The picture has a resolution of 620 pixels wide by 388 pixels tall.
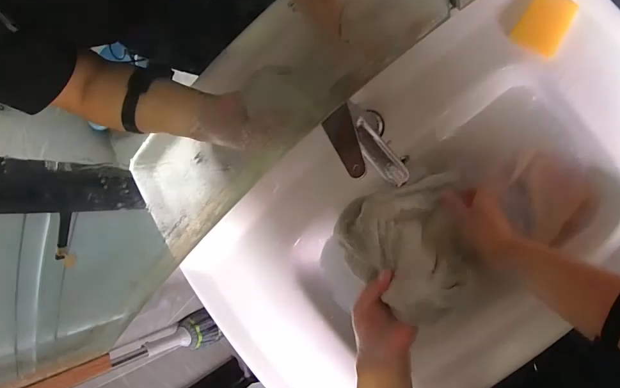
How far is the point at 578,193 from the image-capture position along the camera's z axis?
1.599 feet

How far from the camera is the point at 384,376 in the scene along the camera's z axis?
1.297 feet

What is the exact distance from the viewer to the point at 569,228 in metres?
0.504

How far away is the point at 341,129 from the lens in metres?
0.397

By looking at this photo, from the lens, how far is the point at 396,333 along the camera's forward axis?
39.7 centimetres

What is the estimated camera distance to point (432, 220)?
21.43 inches

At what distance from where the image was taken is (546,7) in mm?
446

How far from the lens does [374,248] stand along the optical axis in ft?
1.370

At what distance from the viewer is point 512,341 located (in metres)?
0.485
